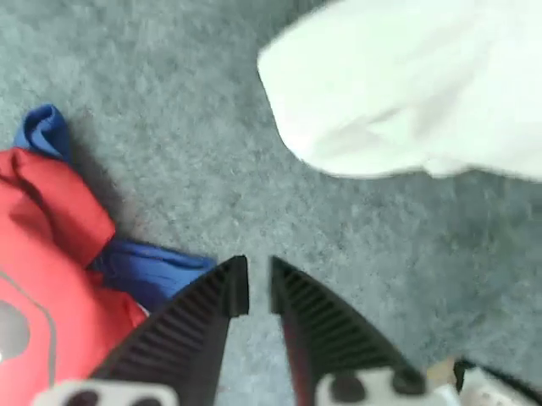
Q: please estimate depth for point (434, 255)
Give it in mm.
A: That's 227mm.
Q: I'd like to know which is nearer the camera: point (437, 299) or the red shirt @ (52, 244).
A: The nearer one is the red shirt @ (52, 244).
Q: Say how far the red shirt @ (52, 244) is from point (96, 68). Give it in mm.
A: 97mm or so.
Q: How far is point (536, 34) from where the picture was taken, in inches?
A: The depth is 7.1in.
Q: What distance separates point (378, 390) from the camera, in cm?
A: 7.3cm or so.
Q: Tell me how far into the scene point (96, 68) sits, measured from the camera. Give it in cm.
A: Its depth is about 20.8cm.
